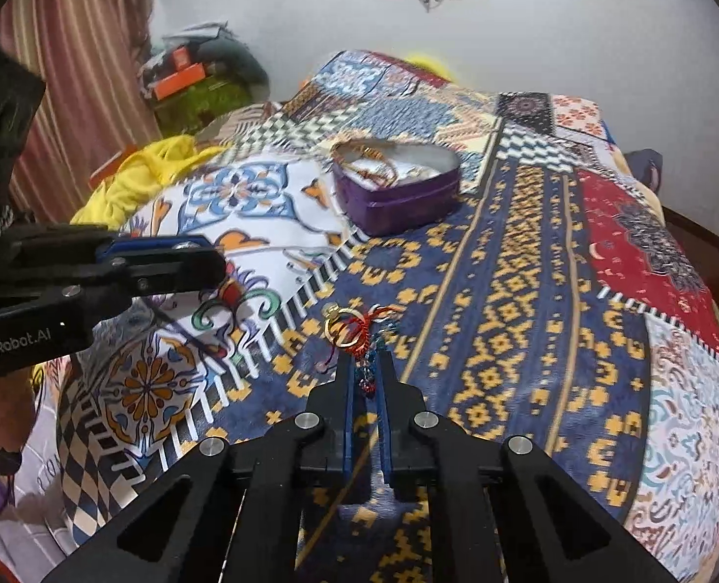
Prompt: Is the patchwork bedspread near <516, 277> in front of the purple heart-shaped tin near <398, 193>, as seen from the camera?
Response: Yep

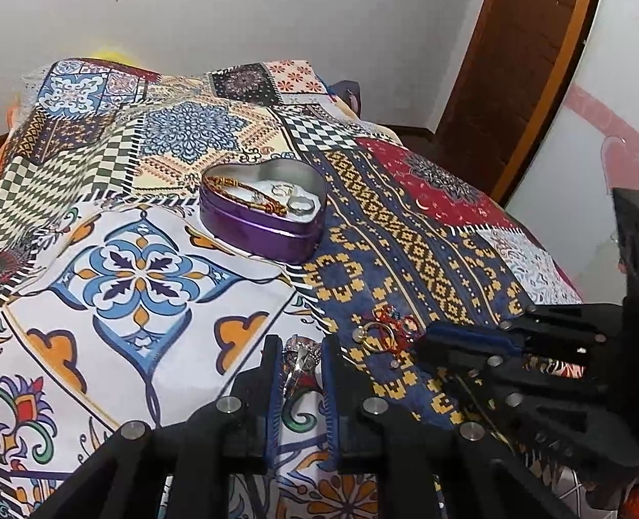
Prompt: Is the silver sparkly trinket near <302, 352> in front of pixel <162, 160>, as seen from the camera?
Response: Yep

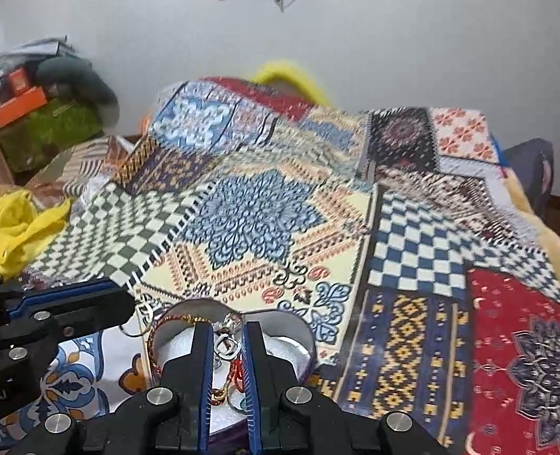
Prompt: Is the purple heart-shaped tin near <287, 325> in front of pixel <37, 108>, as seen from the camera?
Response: Yep

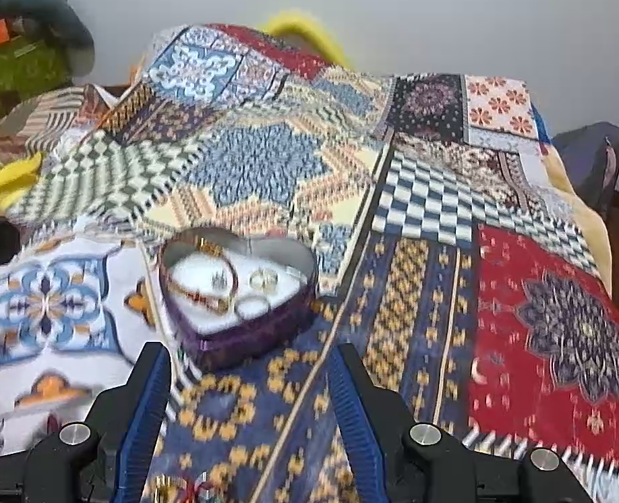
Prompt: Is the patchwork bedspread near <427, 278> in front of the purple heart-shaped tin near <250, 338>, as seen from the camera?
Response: Nope

